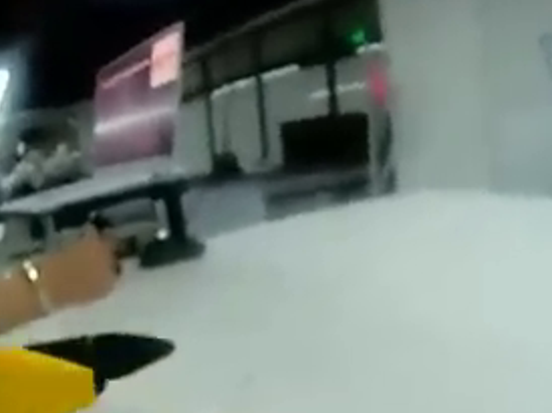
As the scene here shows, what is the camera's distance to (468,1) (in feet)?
8.380

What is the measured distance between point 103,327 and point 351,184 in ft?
8.546

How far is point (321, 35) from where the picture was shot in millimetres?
3685

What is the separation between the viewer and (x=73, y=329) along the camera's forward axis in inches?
15.35

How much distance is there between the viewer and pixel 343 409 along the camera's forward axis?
0.219 metres

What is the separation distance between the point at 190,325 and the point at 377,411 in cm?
21.1

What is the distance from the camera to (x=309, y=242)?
666mm

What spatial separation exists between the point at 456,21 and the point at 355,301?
2918mm

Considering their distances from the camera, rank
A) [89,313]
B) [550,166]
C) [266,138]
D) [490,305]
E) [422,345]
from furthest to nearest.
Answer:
[266,138], [550,166], [89,313], [490,305], [422,345]

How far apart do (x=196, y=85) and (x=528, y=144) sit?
11.558 feet

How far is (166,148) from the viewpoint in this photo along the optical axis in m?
0.673

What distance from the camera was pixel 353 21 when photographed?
136.80 inches

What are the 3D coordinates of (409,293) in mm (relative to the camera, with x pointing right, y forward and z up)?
(132, 397, -82)

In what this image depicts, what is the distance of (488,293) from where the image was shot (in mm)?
373

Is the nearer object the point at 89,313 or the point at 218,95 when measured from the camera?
the point at 89,313

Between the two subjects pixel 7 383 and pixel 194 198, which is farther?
pixel 194 198

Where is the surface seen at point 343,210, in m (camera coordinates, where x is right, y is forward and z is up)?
(0.152, 0.960, -0.007)

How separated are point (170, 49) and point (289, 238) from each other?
383mm

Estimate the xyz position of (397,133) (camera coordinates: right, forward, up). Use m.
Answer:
(0.886, 3.036, 0.556)

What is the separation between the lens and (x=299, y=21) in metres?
3.804

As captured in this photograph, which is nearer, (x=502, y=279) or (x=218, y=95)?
(x=502, y=279)

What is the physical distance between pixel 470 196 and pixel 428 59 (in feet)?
6.889

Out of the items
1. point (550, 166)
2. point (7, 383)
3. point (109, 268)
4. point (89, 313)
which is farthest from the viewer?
point (550, 166)
